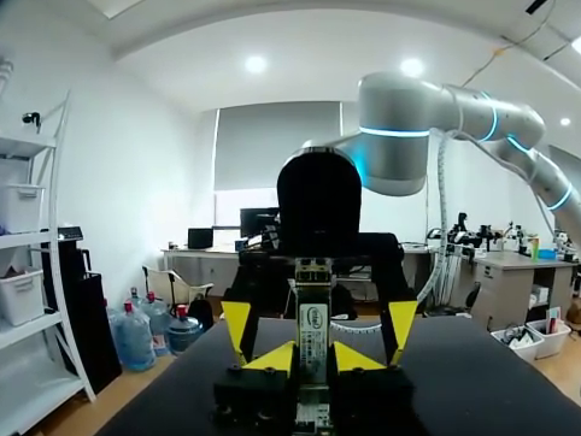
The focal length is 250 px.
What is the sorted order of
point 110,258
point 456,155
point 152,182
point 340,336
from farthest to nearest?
point 456,155, point 152,182, point 110,258, point 340,336

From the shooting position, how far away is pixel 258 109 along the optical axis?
3133 mm

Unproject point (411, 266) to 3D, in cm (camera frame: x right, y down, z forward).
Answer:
(133.2, 51.8, 252.8)

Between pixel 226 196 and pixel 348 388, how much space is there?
128.28 inches

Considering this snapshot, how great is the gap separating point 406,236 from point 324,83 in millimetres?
1992

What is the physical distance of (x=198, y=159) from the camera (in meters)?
3.269

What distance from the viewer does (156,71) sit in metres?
2.026

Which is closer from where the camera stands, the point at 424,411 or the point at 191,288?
the point at 424,411

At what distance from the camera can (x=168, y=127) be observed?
262.1 centimetres

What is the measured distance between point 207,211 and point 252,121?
1.313 m

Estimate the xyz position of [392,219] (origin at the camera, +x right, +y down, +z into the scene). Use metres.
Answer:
(1.173, 0.003, 2.771)

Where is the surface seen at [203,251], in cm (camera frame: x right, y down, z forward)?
(-91.0, 32.4, 250.7)

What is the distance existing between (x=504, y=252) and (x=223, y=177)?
344.2 centimetres

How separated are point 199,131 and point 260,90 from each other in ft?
3.586

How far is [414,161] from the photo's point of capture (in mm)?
295

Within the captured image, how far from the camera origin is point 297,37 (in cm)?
176.1

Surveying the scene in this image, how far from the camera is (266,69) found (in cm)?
227.9

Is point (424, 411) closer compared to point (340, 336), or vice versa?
point (424, 411)

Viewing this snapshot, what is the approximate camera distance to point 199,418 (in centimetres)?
24.5

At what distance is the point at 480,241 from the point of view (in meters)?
1.654

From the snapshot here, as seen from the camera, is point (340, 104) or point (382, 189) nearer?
point (382, 189)

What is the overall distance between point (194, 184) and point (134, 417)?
130.35 inches

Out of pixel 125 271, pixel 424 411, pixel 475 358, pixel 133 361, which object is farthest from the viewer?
pixel 125 271
